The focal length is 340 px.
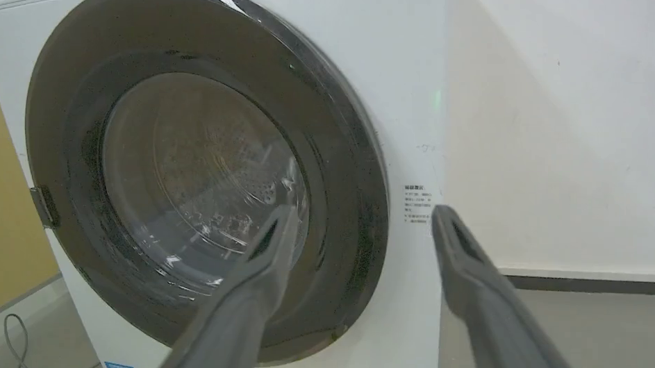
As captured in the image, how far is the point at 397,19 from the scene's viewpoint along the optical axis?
1.066 ft

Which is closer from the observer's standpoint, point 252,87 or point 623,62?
point 252,87

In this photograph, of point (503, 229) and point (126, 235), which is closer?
point (126, 235)

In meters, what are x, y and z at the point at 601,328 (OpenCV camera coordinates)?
(0.664, 0.351, 0.743)

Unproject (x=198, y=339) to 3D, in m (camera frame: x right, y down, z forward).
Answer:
(-0.024, 0.029, 0.064)

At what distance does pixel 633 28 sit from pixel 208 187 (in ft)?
2.978

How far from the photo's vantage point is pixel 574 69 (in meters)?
0.721

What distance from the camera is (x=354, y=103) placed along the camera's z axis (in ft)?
1.109

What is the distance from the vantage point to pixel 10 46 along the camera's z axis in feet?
1.512

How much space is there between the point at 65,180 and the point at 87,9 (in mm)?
230

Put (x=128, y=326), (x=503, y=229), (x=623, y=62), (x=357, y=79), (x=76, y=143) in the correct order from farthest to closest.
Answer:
(x=503, y=229) → (x=623, y=62) → (x=128, y=326) → (x=76, y=143) → (x=357, y=79)

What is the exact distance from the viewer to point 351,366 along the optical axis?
484mm

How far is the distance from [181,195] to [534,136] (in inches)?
30.42

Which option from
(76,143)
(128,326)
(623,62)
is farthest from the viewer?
(623,62)

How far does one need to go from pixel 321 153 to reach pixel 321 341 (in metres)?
0.244

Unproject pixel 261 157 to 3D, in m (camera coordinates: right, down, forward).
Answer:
(-0.087, -0.034, 0.463)

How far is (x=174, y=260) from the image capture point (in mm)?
535

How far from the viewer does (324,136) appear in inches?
13.79

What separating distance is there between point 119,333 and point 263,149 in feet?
1.424

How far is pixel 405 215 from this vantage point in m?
0.385

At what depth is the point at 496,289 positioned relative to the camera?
0.247 ft

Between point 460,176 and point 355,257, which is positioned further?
point 460,176

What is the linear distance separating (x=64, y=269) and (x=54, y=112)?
0.932 feet
